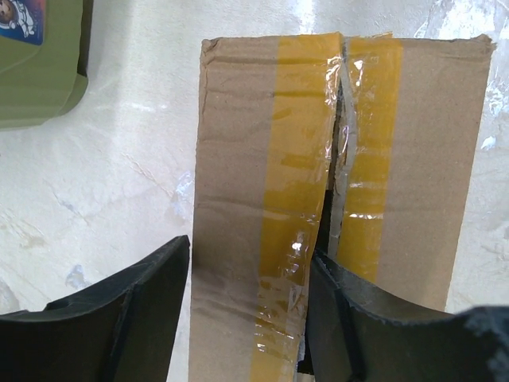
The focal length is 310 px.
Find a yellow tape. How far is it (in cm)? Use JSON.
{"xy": [308, 59], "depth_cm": 12.0}
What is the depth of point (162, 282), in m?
0.107
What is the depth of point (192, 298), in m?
0.144
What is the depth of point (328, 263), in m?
0.107
